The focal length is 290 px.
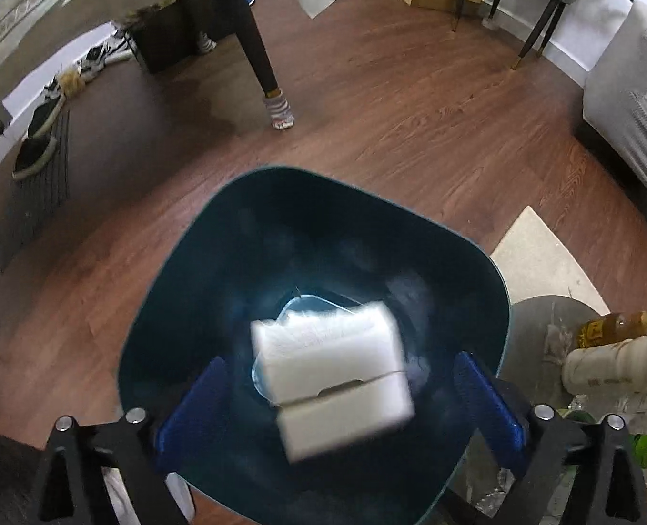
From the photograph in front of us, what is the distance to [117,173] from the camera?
22.13 inches

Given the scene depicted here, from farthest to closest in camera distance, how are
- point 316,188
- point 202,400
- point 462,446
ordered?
point 316,188, point 462,446, point 202,400

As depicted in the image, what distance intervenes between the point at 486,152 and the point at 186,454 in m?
0.728

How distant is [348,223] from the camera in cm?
23.4

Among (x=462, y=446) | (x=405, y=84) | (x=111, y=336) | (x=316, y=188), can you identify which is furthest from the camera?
(x=405, y=84)

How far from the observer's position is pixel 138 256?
486 millimetres

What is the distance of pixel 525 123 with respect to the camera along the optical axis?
621mm

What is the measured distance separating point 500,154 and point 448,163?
0.547 ft

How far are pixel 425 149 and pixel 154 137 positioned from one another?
645 millimetres

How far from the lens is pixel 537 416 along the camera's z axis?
0.057m

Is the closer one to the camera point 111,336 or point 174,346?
point 174,346

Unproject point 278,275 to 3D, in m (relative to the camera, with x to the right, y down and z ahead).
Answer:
(-0.059, 0.017, 0.376)

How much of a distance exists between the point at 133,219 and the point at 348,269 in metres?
0.479

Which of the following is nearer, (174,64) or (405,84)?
(405,84)

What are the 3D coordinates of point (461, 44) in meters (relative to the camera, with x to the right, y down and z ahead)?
(0.498, -0.818, 0.772)

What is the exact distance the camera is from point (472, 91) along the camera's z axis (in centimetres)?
65.7

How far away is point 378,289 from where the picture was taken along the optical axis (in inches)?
12.64

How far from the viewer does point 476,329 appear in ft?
0.637

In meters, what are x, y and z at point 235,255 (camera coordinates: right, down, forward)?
(-0.080, -0.007, 0.258)

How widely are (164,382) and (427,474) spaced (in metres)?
0.210

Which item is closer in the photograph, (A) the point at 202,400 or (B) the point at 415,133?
(A) the point at 202,400

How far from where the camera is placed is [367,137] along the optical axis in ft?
1.885

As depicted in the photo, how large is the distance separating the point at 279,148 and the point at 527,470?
609mm
